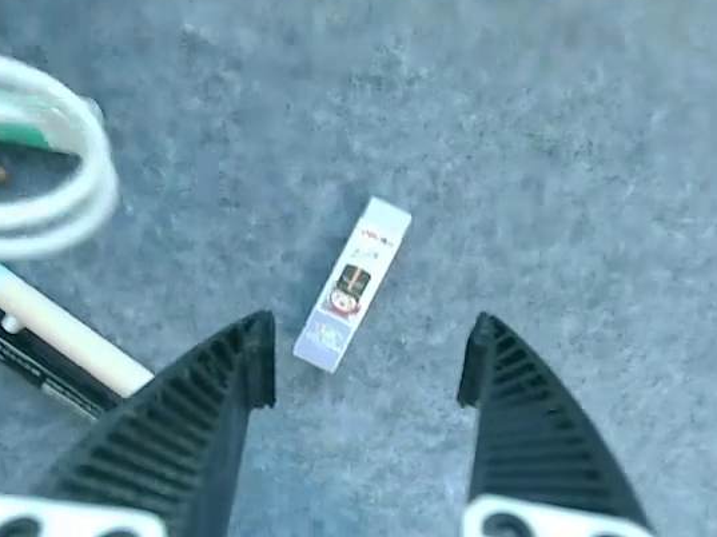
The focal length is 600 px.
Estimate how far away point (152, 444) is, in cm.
9.0
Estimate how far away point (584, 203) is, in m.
0.210
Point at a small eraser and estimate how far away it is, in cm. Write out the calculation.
Location: (365, 259)
Edges: (311, 364), (392, 206)
Span in pixels = sqrt((392 - 311)^2 + (364 - 206)^2) = 178 px
True span: about 5.9 cm
Depth = focal length * true span / span in pixels = 600 * 5.9 / 178 = 19.9 cm
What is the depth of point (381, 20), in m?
0.218
